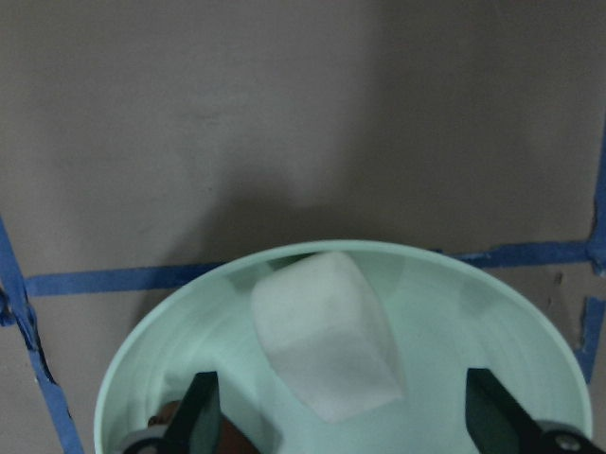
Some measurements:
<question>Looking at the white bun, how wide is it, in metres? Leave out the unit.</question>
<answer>0.050</answer>
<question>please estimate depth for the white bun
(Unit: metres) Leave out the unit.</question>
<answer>0.150</answer>
